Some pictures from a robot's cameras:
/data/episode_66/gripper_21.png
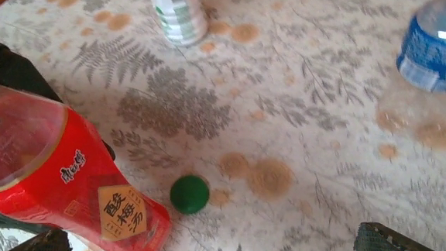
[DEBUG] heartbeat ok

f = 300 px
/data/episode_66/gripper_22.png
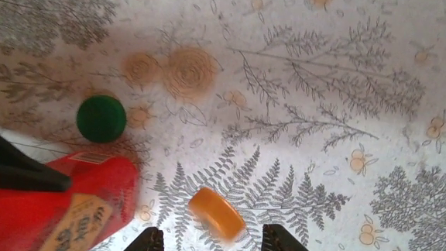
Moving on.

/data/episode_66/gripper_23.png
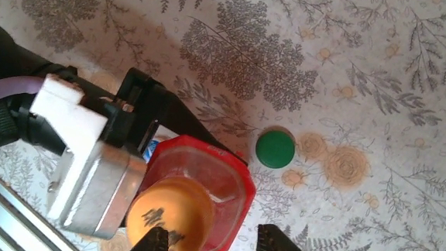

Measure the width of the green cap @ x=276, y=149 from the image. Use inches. 1.6 inches.
